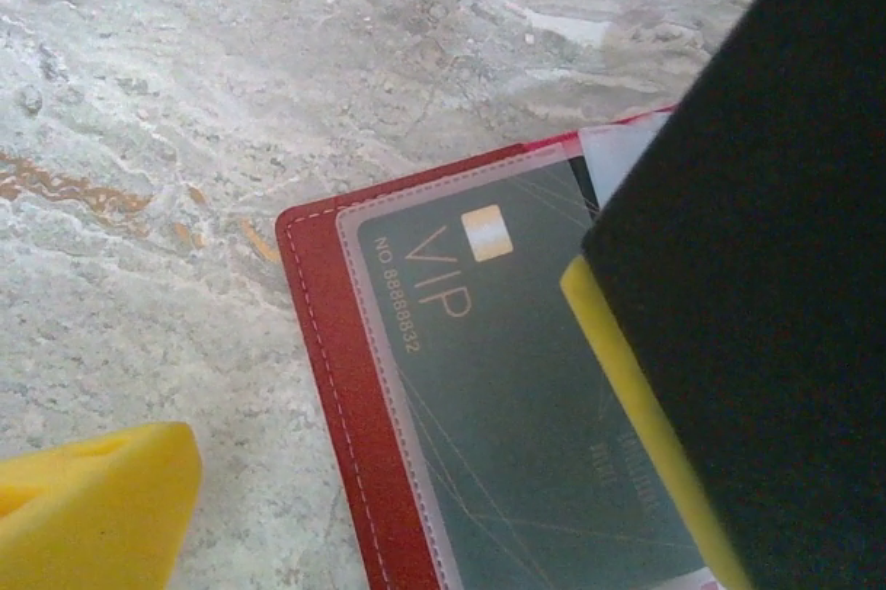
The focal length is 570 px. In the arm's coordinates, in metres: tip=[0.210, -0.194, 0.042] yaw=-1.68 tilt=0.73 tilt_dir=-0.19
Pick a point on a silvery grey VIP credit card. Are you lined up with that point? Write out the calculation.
Silvery grey VIP credit card: pixel (508, 387)
Going straight down, the gripper lands at: (472, 446)
Offset right in the picture ≈ 0.008 m
Offset up in the picture ≈ 0.012 m
Picture right, in the arm's axes = (cos(yaw), sin(yaw)) = (cos(-1.68), sin(-1.68)) = (-0.109, -0.994)
Picture up, in the arm's axes = (-sin(yaw), cos(yaw)) = (0.994, -0.109)
Move = offset right × picture right + offset up × picture up = 0.008 × (-0.109, -0.994) + 0.012 × (0.994, -0.109) = (0.011, -0.009) m
New position = tip + move = (0.210, -0.194) + (0.011, -0.009) = (0.221, -0.203) m
Length of the move = √(0.011² + (-0.009)²) = 0.014 m
Lined up (within 0.02 m)? 0.014 < 0.02, so yes
